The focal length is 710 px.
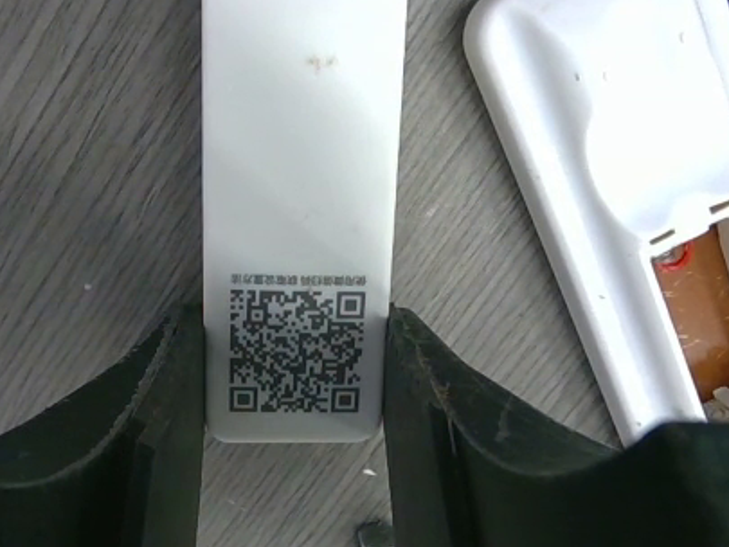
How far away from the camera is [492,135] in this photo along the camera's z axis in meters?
0.151

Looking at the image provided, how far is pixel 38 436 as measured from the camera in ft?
0.254

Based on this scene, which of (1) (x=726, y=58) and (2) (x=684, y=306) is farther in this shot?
(2) (x=684, y=306)

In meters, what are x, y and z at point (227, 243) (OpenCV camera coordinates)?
(-0.024, -0.005, 0.125)

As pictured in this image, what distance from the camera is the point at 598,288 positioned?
14.9 centimetres

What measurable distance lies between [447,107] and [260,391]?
6.9 cm

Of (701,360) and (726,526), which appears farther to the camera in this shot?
(701,360)

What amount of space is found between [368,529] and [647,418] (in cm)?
6.9

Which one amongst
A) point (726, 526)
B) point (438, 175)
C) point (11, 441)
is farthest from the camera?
point (438, 175)

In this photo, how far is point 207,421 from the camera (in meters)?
0.135

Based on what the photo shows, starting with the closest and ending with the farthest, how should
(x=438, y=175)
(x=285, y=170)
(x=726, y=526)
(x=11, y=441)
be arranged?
(x=726, y=526) → (x=11, y=441) → (x=285, y=170) → (x=438, y=175)

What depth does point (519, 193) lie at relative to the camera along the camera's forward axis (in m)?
0.156

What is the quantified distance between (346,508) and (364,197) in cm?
8.4

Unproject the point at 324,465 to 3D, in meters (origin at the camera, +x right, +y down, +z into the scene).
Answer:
(-0.010, 0.045, 0.168)

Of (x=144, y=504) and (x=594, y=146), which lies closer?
(x=144, y=504)

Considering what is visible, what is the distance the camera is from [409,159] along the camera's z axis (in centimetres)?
15.0

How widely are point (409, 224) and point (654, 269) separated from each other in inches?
2.12

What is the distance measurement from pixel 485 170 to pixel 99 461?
4.28 inches

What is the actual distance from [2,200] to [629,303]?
0.129 m

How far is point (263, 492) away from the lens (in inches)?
6.57

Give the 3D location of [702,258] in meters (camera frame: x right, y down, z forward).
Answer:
(0.074, -0.004, 0.159)

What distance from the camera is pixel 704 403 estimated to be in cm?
16.7

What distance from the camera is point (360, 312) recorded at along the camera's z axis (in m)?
0.131
